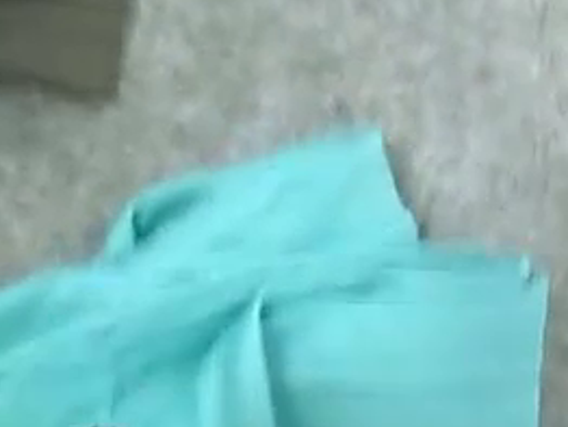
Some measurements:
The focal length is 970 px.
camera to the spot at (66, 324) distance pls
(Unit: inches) Its depth is about 7.5 inches.
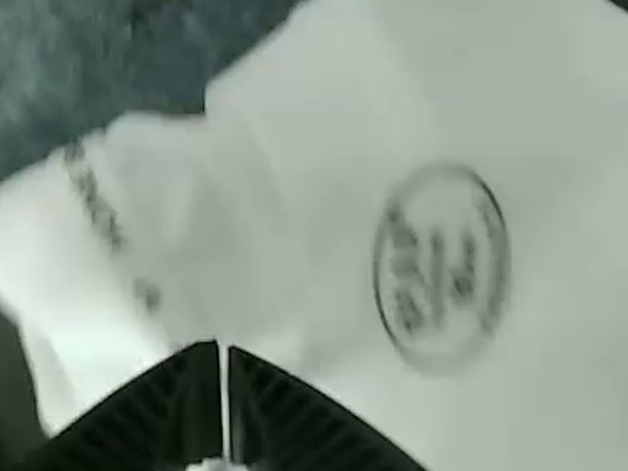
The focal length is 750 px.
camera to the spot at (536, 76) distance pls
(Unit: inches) Its depth is about 5.3 inches.
